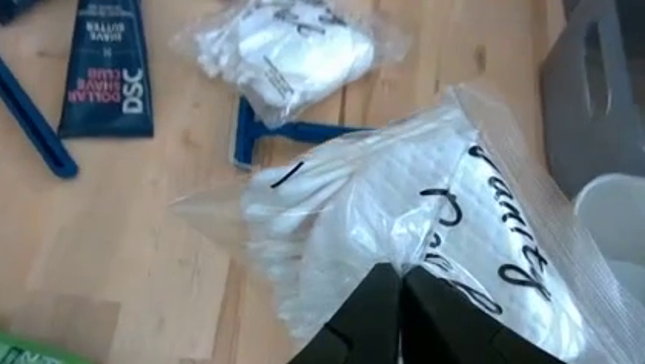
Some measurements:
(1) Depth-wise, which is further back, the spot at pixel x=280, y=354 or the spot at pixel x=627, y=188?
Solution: The spot at pixel x=280, y=354 is further away.
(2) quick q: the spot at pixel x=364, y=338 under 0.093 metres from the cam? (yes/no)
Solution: Yes
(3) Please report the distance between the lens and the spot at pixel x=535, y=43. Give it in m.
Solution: Approximately 0.323 metres.
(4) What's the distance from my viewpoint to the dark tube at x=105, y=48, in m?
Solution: Its depth is about 0.270 metres.
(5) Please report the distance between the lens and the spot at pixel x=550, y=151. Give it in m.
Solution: 0.286 metres, roughly.
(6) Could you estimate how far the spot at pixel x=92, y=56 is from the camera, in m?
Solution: The spot at pixel x=92, y=56 sits about 0.269 metres away.
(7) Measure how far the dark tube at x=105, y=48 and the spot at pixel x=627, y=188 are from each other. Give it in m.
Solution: ~0.257 metres
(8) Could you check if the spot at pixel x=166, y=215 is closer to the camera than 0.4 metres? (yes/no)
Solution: Yes
